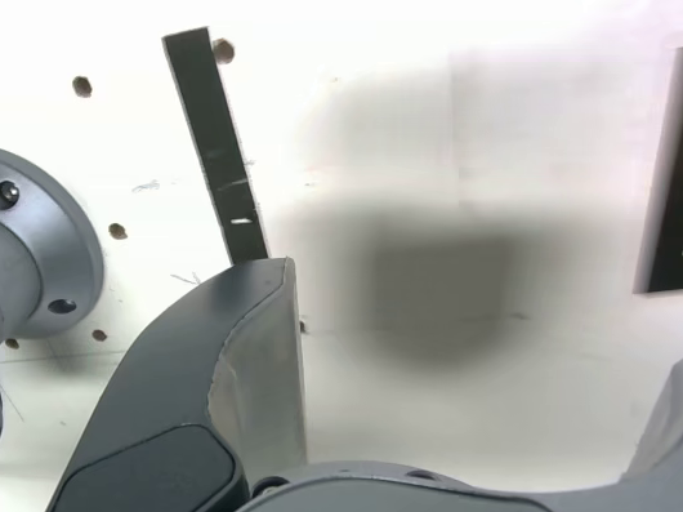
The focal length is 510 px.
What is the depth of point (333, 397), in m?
0.29
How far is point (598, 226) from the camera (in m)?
0.22
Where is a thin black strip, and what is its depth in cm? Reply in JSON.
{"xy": [188, 52], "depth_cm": 20.0}
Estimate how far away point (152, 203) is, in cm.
23.8
